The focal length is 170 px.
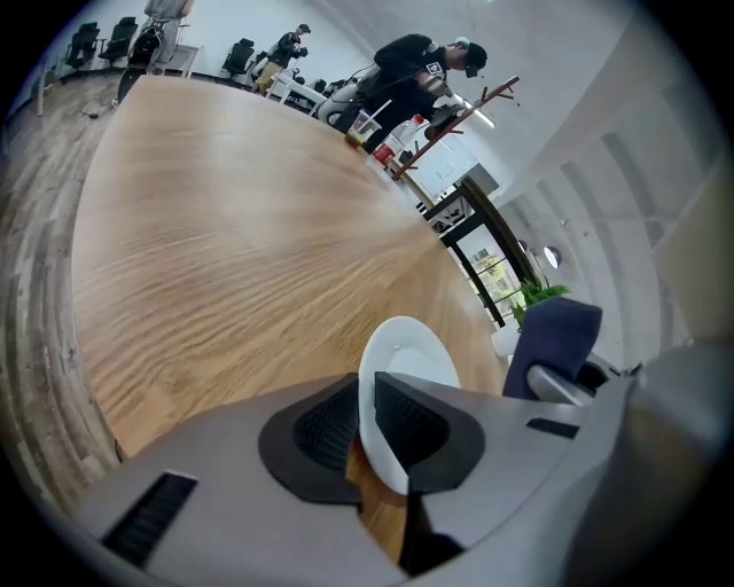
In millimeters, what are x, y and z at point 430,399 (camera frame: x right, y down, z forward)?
(30, 50, 69)

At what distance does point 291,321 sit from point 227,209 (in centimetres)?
9.6

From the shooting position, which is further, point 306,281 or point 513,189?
point 513,189

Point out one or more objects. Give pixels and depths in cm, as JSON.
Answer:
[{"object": "plate", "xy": [412, 343], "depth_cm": 16.0}]

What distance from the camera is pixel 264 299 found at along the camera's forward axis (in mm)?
93

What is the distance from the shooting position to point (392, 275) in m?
0.212

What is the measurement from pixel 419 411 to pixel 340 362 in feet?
0.188

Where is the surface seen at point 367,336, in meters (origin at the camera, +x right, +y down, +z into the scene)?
(0.002, 0.037, 0.135)

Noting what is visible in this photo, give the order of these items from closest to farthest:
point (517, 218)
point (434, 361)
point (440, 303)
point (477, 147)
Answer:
1. point (434, 361)
2. point (440, 303)
3. point (477, 147)
4. point (517, 218)

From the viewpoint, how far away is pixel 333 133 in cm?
45.7

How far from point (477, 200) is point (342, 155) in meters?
0.581

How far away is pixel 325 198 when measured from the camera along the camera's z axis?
0.644 ft

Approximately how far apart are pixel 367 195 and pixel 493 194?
517.5cm

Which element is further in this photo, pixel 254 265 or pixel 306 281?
pixel 306 281

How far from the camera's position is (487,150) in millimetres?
3120

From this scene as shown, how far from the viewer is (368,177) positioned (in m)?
0.398

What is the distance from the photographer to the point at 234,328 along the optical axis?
7.5 centimetres

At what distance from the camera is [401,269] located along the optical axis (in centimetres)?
23.9
